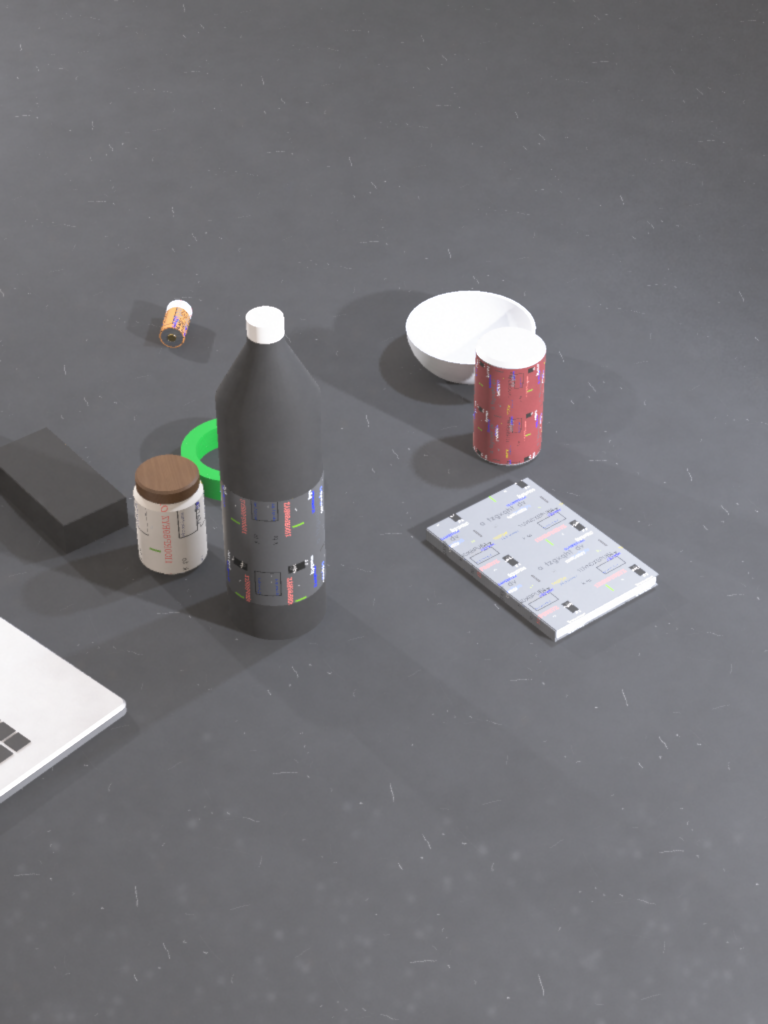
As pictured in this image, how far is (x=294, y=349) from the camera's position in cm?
232.8

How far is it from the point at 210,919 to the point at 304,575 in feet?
1.120

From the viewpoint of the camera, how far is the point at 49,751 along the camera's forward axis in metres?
1.856

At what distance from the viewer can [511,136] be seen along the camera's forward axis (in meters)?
2.671

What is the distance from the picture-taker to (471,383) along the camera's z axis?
2255mm

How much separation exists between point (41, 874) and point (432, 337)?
2.579 ft

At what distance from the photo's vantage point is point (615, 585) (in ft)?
6.611

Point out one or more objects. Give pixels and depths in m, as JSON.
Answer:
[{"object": "can", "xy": [508, 396], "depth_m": 2.116}, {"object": "jar", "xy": [170, 514], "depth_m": 1.998}]

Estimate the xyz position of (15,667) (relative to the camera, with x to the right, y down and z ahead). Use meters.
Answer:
(-0.316, 0.133, 1.935)

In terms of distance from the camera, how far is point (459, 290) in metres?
2.413

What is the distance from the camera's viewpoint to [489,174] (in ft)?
8.538

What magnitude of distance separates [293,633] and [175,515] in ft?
0.490

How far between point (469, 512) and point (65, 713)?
1.434ft

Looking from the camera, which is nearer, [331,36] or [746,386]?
[746,386]

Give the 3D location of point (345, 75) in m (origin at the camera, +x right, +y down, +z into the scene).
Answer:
(-0.048, -0.540, 2.791)

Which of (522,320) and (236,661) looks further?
(522,320)

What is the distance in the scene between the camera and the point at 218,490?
6.974ft

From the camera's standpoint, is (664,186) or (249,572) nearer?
(249,572)
